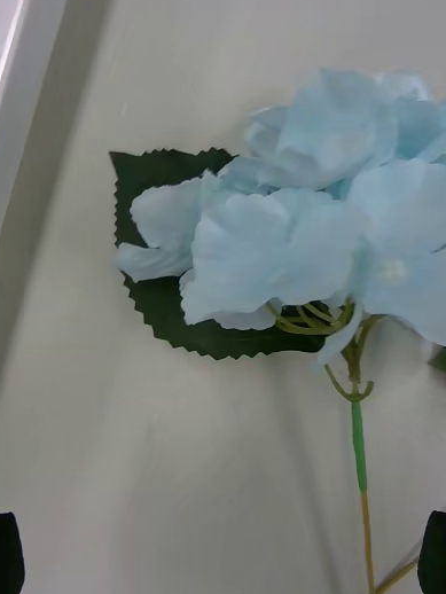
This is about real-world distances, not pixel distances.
> What is the distance between the spot at pixel (209, 387) and the spot at pixel (248, 383), measured point to point?
0.018 m
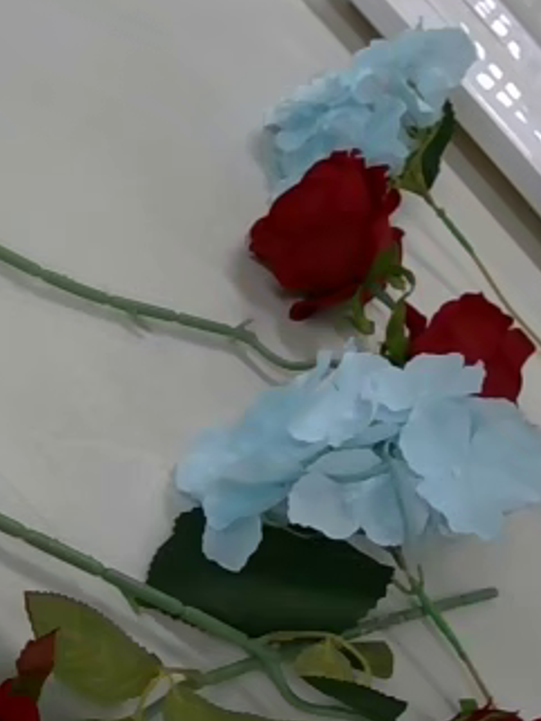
> What is the distance between the spot at pixel (5, 704) and the spot at pixel (465, 475), measured point to point?
a. 0.085 m
b. 0.186 m
b
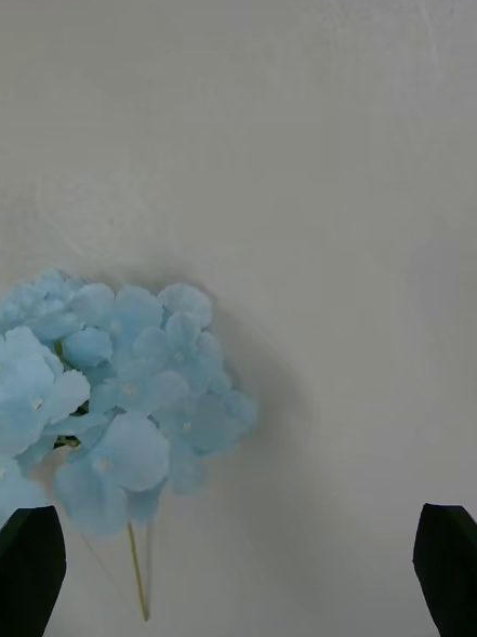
> What is the distance between the spot at pixel (109, 156) and the spot at pixel (441, 18), measured point to point?
a. 0.282 m
b. 0.175 m
b
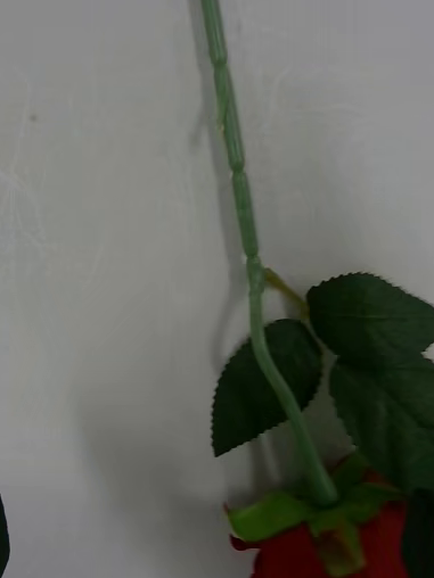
> What is the distance between the spot at pixel (300, 252) and the spot at pixel (79, 83), measured point to point?
a. 0.051 m
b. 0.096 m
b
